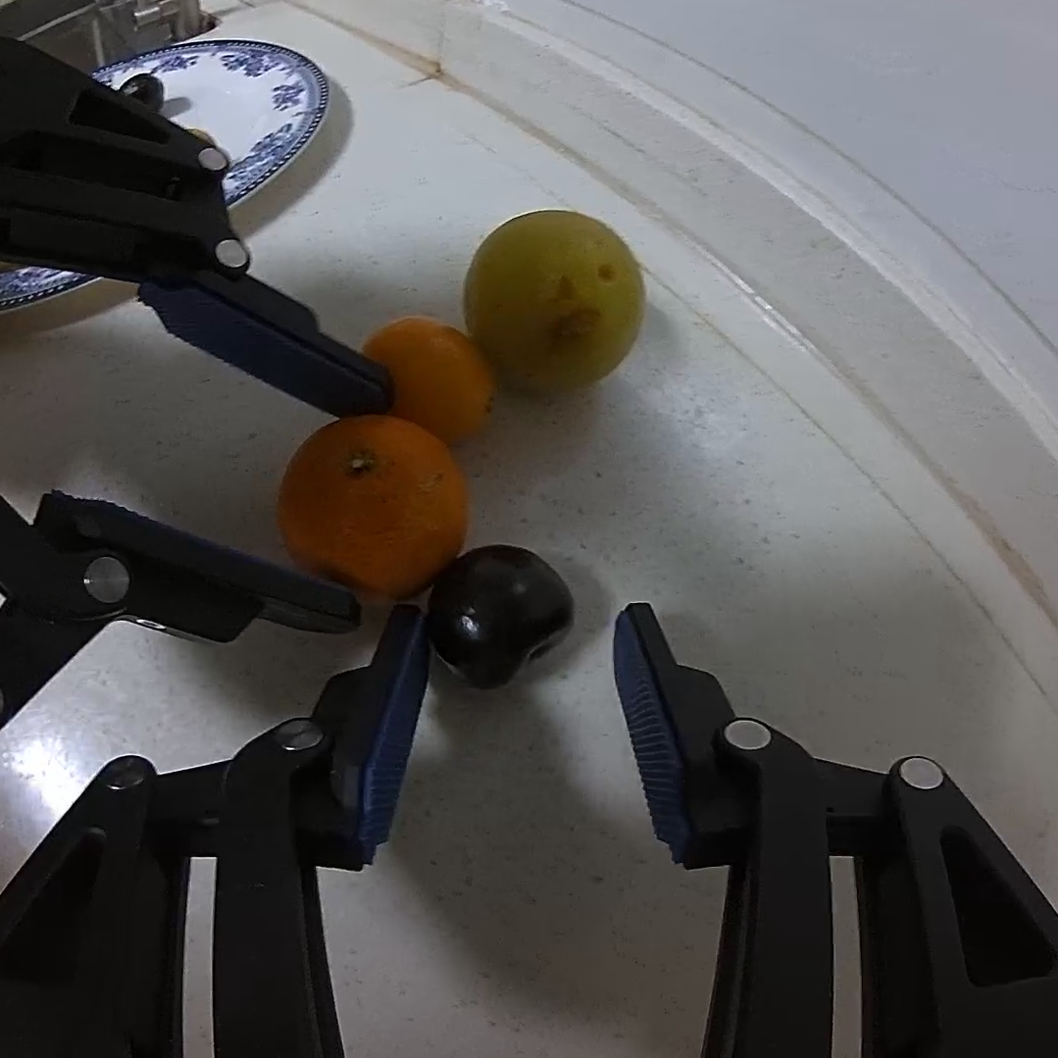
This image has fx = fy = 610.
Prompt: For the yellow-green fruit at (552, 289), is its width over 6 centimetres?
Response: No

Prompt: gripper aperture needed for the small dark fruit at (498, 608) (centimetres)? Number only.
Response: 2.8

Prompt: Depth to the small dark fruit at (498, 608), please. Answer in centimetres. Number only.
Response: 11.1

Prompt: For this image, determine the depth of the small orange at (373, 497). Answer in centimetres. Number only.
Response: 11.2

